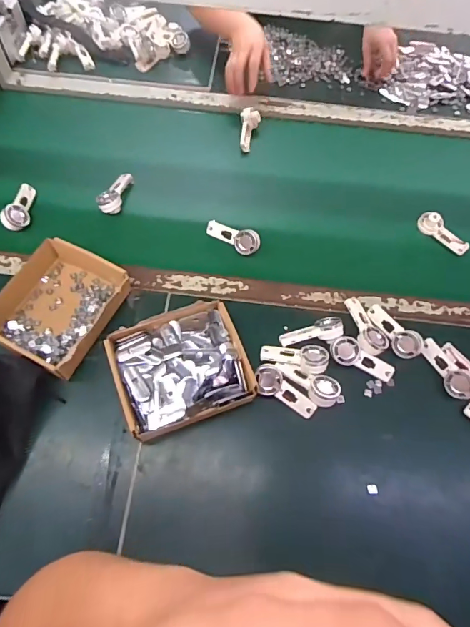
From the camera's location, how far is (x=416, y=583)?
19.84 inches

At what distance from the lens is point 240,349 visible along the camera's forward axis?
55.4cm

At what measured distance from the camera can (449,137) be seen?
31.49 inches

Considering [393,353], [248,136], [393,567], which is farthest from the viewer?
[248,136]

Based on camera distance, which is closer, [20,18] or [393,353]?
[393,353]

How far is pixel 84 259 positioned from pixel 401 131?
66.6 cm

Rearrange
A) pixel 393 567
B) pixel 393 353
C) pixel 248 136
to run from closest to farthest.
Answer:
pixel 393 567 → pixel 393 353 → pixel 248 136

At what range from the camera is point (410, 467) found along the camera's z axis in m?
0.556

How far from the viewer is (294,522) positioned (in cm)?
51.3

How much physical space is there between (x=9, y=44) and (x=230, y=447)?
915mm

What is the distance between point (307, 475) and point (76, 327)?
37.8 cm

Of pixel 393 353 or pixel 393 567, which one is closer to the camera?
pixel 393 567

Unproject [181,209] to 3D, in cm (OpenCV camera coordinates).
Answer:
(-10.0, -19.6, 75.7)

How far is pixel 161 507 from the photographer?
0.504 m

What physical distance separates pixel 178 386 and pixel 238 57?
625mm

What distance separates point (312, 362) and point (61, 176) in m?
0.552

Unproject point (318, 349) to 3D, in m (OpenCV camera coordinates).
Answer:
(0.118, 0.051, 0.583)

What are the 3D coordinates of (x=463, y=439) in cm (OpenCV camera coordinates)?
(31.3, 17.1, 57.0)

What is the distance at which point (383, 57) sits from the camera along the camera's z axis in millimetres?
851

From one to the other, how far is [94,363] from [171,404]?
0.144m

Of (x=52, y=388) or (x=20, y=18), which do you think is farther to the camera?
(x=20, y=18)

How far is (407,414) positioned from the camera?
579 millimetres

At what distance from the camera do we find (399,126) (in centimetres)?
81.7
